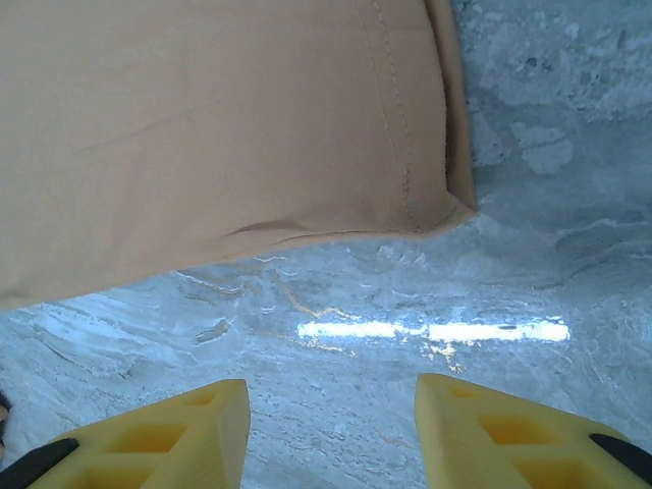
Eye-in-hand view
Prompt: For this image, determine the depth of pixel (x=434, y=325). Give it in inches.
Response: 5.3 inches.

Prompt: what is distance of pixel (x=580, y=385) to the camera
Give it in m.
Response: 0.120 metres.

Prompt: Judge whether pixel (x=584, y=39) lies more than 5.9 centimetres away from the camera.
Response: Yes.

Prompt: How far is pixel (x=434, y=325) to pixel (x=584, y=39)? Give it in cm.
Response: 9.0 centimetres.

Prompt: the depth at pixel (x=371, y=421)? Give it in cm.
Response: 15.8 centimetres.

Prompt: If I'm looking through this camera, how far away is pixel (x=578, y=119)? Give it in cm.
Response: 9.9 centimetres.

